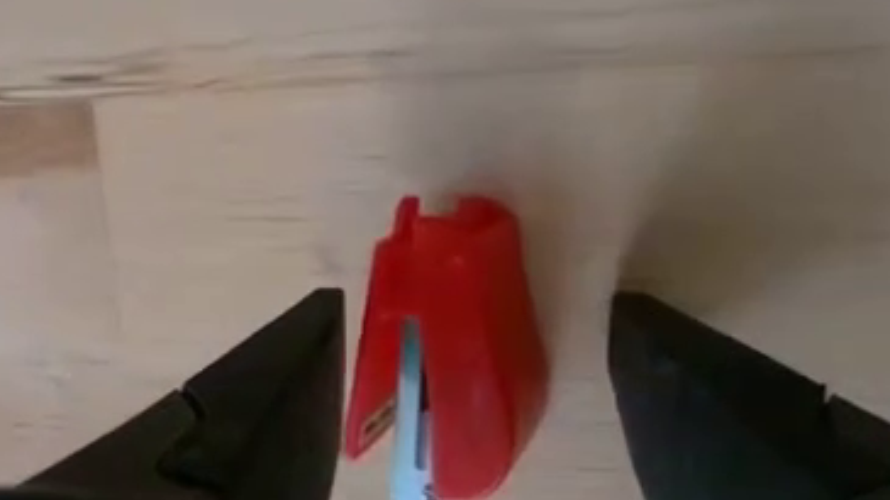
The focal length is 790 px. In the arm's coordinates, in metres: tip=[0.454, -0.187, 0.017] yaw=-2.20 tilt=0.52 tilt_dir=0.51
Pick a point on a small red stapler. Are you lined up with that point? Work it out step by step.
Small red stapler: at (449, 369)
Where the gripper would land: (503, 332)
Error right in the image ≈ -0.002 m
Error up in the image ≈ -0.001 m
Image right, in the arm's axes = (cos(yaw), sin(yaw)) = (cos(-2.20), sin(-2.20)) = (-0.589, -0.808)
Image up, in the arm's axes = (-sin(yaw), cos(yaw)) = (0.808, -0.589)
Move = error right · image right + error up · image up = -0.002 · (-0.589, -0.808) + (-0.001) · (0.808, -0.589) = (0.000, 0.002) m
Goal = tip + move = (0.454, -0.187) + (0.000, 0.002) = (0.454, -0.185) m
Distance to move = √(0.000² + 0.002²) = 0.002 m
Lined up (within 0.02 m)? 0.002 < 0.02, so yes
